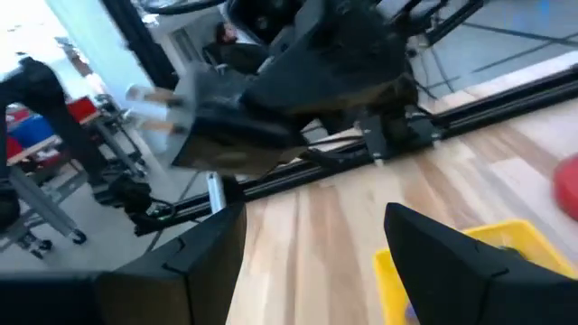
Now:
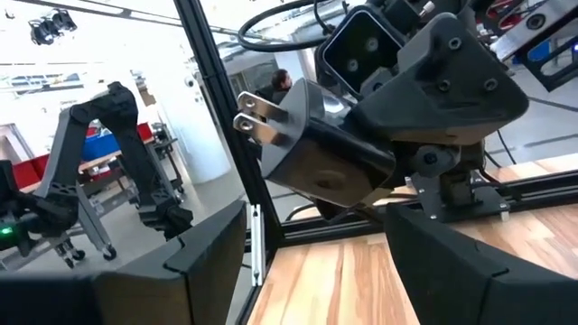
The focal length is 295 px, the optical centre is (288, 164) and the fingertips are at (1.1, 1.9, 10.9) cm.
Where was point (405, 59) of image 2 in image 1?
[301, 23]
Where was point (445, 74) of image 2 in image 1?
[338, 38]
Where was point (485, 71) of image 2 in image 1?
[370, 35]
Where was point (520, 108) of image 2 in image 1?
[401, 69]
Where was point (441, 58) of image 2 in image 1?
[333, 21]
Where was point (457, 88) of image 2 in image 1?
[348, 53]
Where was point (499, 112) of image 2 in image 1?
[383, 74]
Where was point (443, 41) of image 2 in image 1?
[334, 6]
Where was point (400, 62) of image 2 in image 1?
[297, 27]
